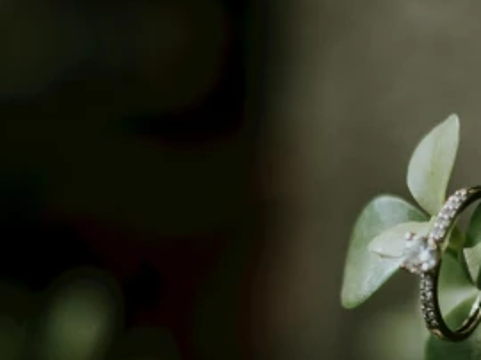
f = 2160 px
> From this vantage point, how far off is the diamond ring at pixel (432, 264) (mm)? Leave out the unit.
271
